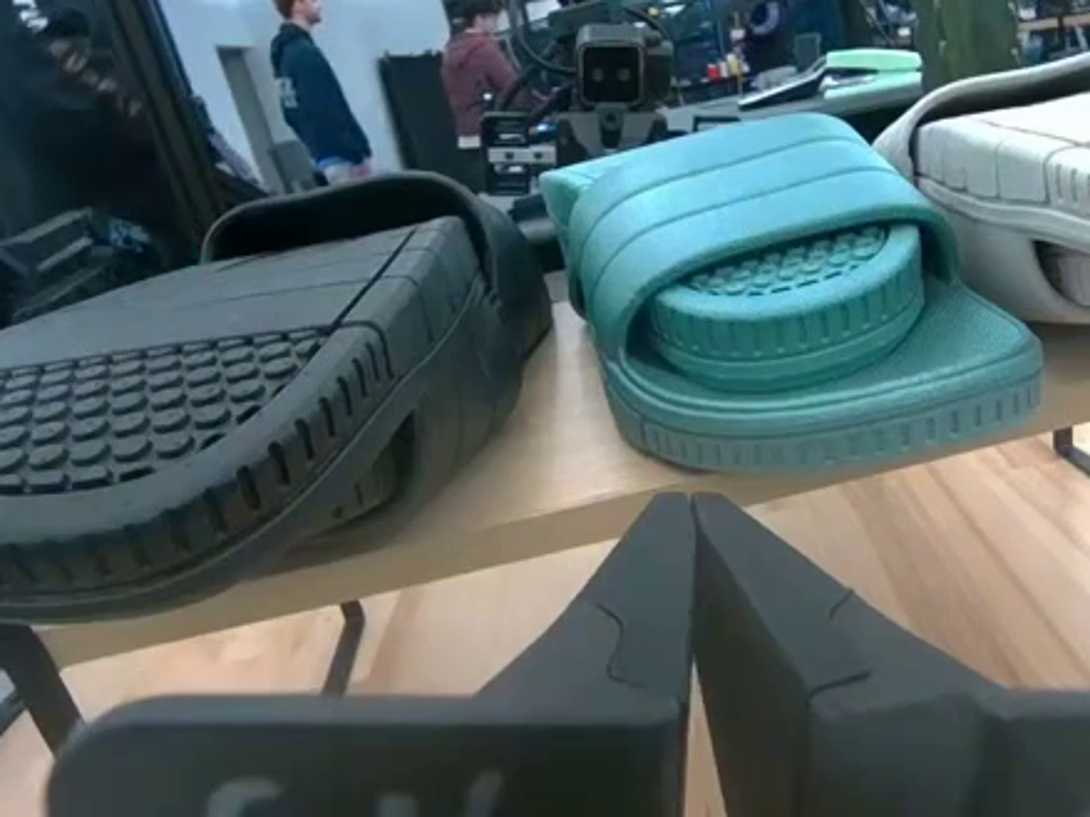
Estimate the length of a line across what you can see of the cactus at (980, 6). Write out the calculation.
Physical span ≈ 6.3 cm
Opposite edges: (917, 10), (1016, 5)
Span in the image = √((1016 - 917)² + (10 - 5)²) = 99 px
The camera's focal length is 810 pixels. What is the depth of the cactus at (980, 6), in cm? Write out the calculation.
Depth = focal length · physical span / span in the image = 810 · 6.3 / 99 = 51.5 cm
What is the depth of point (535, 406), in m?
0.27
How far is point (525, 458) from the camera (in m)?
0.23
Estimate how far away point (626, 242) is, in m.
0.23
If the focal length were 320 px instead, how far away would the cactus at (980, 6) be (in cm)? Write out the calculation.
Depth = focal length · physical span / span in the image = 320 · 6.3 / 99 = 20.4 cm
